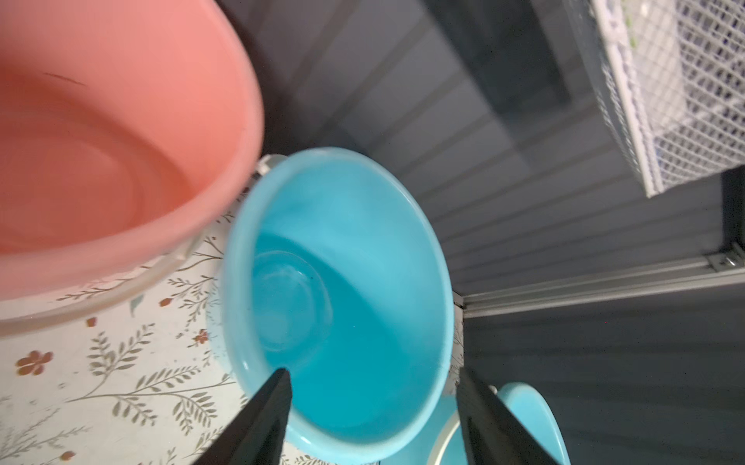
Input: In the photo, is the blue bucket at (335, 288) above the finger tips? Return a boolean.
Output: true
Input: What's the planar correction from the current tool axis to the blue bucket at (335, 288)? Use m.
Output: 0.051 metres left, then 0.137 metres down
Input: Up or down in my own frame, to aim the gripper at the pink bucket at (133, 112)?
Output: up
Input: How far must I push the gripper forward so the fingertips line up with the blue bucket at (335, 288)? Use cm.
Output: around 22.5 centimetres
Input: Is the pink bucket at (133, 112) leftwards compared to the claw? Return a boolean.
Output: true
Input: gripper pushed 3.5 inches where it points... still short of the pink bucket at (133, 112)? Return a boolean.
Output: true
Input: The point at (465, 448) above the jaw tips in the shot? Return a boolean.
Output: false
